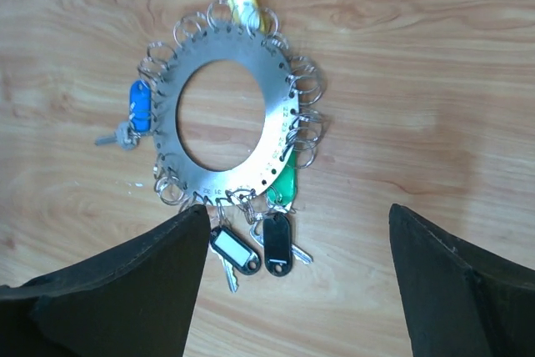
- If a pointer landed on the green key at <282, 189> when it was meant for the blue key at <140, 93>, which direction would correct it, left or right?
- Left.
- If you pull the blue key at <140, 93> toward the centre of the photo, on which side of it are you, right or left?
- Right.
